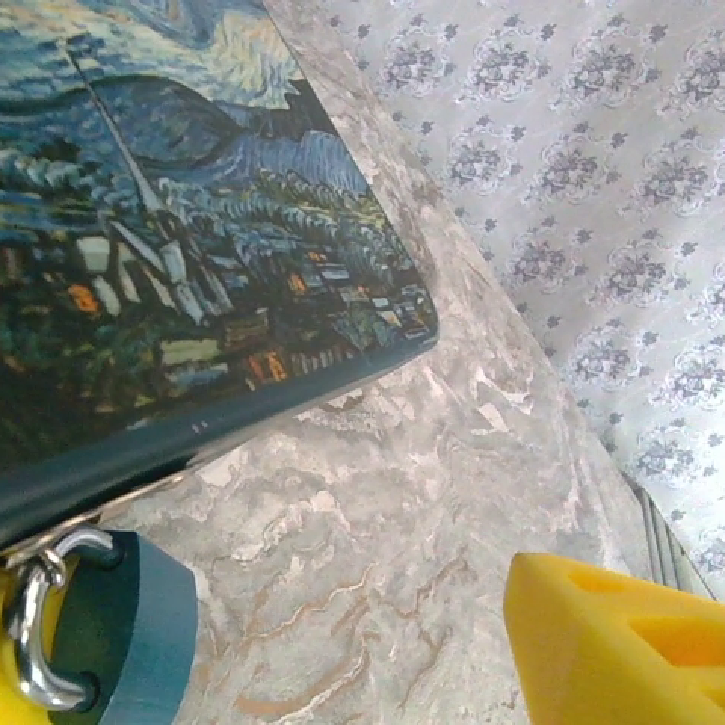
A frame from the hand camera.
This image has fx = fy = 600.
<question>hmm, the silver shackle seen at (29, 629)... left of my hand or right?</question>
<answer>Left.</answer>
<question>Estimate how far from the lens the padlock seen at (112, 636) is. (in metres) No need to be exact.</question>
<answer>~0.08 metres.</answer>
<question>In this picture, the padlock seen at (112, 636) is left of the gripper or right?</question>
<answer>Left.</answer>
